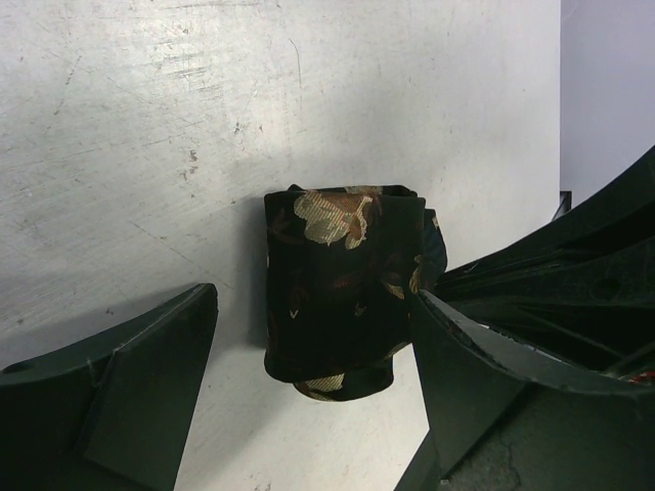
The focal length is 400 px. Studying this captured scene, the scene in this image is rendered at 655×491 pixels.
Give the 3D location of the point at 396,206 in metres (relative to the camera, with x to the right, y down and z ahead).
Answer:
(0.028, -0.017, 0.159)

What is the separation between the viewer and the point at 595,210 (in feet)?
0.49

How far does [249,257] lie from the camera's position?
16.7 centimetres

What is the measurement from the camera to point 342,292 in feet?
0.48

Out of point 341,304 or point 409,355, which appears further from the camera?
point 409,355

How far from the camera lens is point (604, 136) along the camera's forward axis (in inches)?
24.79

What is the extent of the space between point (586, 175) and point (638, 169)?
2.087ft

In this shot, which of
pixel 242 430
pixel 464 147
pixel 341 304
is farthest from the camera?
pixel 464 147

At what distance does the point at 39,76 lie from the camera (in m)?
0.11

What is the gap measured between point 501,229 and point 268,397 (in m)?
0.34

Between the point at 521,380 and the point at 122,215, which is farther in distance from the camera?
the point at 122,215

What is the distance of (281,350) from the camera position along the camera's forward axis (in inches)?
5.83

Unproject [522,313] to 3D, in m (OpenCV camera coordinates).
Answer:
(0.089, 0.029, 0.180)

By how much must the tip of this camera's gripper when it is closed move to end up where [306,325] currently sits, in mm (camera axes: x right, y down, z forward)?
(-2, 10, -4)

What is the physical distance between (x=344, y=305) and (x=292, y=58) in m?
0.11

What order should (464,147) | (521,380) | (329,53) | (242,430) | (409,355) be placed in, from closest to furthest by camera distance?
(521,380)
(242,430)
(329,53)
(409,355)
(464,147)

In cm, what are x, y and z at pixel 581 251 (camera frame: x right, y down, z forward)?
(9.9, 0.0, 15.3)

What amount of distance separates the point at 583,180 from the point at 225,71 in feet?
2.35

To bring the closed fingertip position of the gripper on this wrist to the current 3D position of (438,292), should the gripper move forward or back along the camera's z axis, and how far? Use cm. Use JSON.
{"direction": "forward", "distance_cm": 4.7}

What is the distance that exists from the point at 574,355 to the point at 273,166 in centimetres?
15.8

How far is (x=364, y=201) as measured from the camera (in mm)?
146

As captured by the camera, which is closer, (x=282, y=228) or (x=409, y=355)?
(x=282, y=228)

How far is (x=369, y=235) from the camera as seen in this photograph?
150 millimetres

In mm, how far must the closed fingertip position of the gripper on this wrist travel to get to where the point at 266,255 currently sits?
36

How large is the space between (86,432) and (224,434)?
10.4 centimetres

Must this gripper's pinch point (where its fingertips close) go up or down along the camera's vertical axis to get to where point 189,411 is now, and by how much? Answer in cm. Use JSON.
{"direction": "down", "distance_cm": 3.3}

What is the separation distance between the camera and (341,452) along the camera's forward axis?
0.23 meters
